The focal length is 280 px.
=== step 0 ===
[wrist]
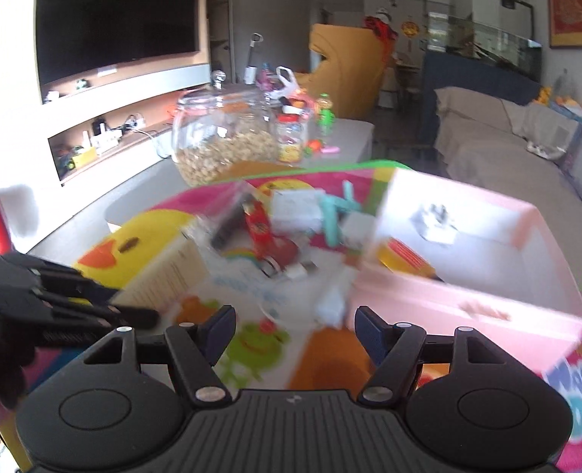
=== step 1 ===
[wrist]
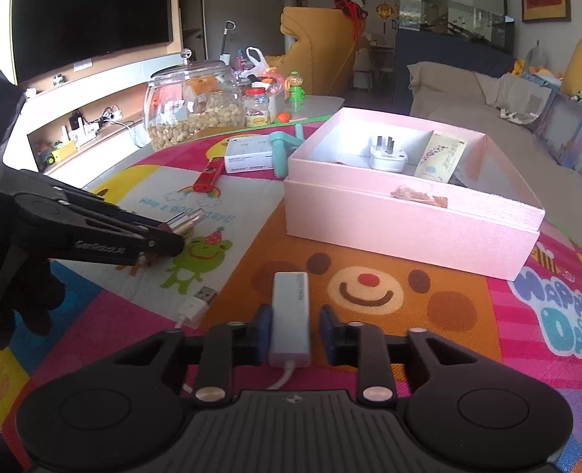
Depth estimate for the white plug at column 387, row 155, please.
~32.2 centimeters
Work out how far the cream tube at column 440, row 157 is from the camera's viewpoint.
~26.5 centimeters
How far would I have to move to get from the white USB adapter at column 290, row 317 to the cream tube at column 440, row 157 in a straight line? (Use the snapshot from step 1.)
~24.0 centimeters
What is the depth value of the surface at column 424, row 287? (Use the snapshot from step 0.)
~16.7 centimeters
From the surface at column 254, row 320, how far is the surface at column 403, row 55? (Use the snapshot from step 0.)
~462.6 centimeters
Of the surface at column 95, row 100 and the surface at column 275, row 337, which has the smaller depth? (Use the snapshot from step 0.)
the surface at column 275, row 337
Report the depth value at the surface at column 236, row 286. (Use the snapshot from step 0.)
~26.3 centimeters
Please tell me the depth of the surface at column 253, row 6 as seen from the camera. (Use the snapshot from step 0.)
~262.0 centimeters
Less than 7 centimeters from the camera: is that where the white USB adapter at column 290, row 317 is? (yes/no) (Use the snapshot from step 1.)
no
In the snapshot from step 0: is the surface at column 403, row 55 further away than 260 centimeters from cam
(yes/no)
yes
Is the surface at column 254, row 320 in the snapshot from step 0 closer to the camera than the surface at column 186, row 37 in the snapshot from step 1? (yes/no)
yes
